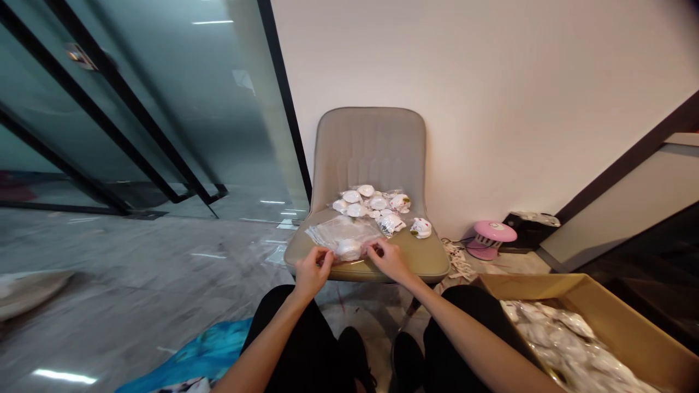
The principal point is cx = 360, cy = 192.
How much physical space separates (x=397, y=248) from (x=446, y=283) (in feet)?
2.146

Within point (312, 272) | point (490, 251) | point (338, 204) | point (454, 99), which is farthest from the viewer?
point (490, 251)

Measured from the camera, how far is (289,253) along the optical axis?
0.499 m

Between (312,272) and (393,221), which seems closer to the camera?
(312,272)

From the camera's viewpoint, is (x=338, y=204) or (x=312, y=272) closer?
(x=312, y=272)

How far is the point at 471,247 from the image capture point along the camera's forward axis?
1033mm

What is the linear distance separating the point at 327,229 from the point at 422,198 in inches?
15.07

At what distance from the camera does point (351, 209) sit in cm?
61.9

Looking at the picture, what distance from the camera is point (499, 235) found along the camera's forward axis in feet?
2.828

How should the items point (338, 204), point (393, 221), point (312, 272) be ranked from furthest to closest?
point (338, 204), point (393, 221), point (312, 272)

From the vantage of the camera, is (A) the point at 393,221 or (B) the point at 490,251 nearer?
(A) the point at 393,221

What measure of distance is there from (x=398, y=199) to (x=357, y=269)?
0.328 meters

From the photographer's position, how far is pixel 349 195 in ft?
2.103

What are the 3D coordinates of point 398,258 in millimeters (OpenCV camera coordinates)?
(86, 200, 393)

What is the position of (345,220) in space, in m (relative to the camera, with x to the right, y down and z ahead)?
(-0.056, 0.137, 0.633)

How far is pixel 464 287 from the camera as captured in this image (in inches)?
16.49

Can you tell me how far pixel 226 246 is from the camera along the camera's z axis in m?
1.077

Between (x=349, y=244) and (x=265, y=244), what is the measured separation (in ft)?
2.930

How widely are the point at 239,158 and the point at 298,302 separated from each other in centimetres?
153.4

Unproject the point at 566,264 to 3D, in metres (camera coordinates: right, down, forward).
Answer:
(1.039, 0.488, 0.872)

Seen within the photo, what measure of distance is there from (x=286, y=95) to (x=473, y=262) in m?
1.388

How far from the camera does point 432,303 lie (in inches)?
12.72

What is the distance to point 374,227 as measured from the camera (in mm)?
603
